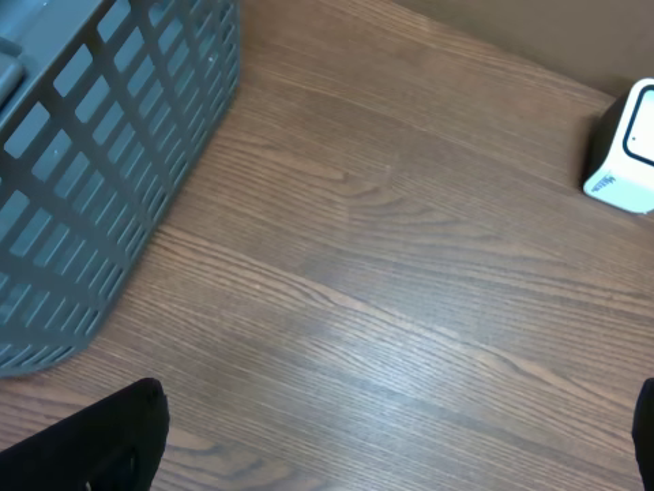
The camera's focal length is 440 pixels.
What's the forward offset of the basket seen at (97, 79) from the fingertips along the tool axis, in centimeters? 17.7 cm
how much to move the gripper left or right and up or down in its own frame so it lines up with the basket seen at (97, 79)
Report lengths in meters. left 0.157 m, then up 0.049 m
